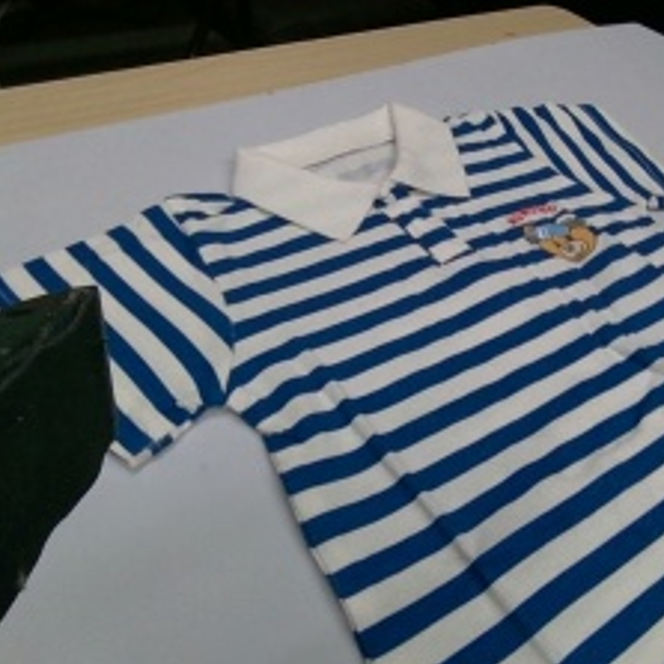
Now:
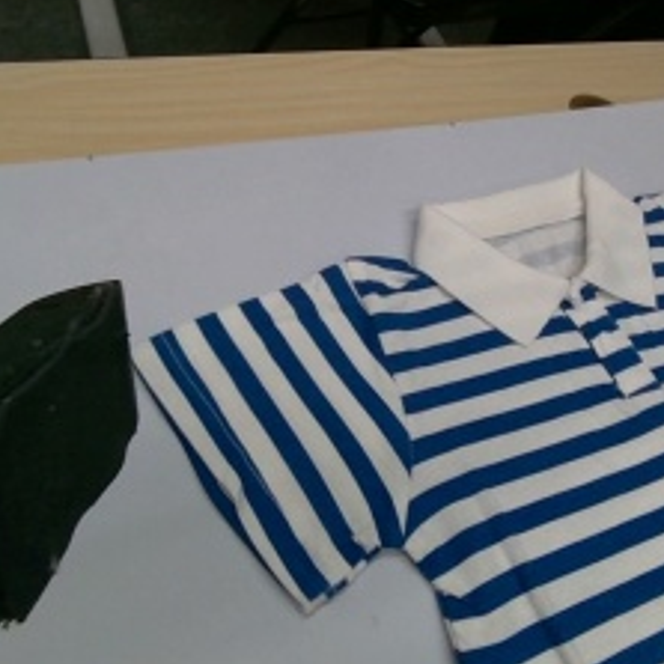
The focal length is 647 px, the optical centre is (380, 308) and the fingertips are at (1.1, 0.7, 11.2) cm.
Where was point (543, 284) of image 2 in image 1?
[355, 191]
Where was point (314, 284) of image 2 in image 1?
[136, 222]
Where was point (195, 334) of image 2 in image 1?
[22, 275]
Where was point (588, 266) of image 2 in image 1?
[396, 170]
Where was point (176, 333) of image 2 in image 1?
[3, 276]
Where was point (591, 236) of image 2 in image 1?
[399, 150]
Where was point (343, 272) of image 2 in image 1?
[164, 209]
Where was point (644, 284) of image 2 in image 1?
[456, 180]
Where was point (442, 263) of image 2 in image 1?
[256, 188]
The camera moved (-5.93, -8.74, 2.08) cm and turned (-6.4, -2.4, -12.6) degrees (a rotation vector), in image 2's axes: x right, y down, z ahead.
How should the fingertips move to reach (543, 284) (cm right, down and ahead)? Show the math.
Match in image 1: (355, 191)
Lens distortion: small
Corrected for the turn = (355, 191) rotated by (6.4, 2.4, 12.6) degrees = (417, 115)
Disparity in y = 115 − 284 = -169 px
Pixels from centre = 115 − 308 = -193 px
Depth = (focal length × move down − pixels from centre × move ahead) / disparity = (647 × (-8.74) − (-193) × 2.08) / (-169) = (-5654.78 − (-401.44)) / (-169) = -5253.34 / (-169) = 31.1 cm
Right of the camera = (x − centre x) × depth / focal length = (543 − 380) × 31.1 / 647 = 7.8 cm
Down from the camera = (y − centre y) × depth / focal length = (284 − 308) × 31.1 / 647 = -1.2 cm
Offset = (right, down, depth) − fingertips = (7.8, -1.2, 31.1) − (1.1, 0.7, 11.2) = (6.7, -1.9, 19.9) cm
Would the fingertips close on that exact spot? no
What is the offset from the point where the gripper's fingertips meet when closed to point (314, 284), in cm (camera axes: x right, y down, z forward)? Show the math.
Match in image 1: (136, 222)
Lens distortion: small
Corrected for the turn = (136, 222) rotated by (6.4, 2.4, 12.6) degrees = (193, 100)
Disparity in y = 100 − 284 = -184 px
Pixels from centre = 100 − 308 = -208 px
Depth = (focal length × move down − pixels from centre × move ahead) / disparity = (647 × (-8.74) − (-208) × 2.08) / (-184) = (-5654.78 − (-432.64)) / (-184) = -5222.14 / (-184) = 28.4 cm
Right of the camera = (x − centre x) × depth / focal length = (314 − 380) × 28.4 / 647 = -2.9 cm
Down from the camera = (y − centre y) × depth / focal length = (284 − 308) × 28.4 / 647 = -1.1 cm
Offset = (right, down, depth) − fingertips = (-2.9, -1.1, 28.4) − (1.1, 0.7, 11.2) = (-4.0, -1.8, 17.2) cm
Would the fingertips close on that exact spot? no
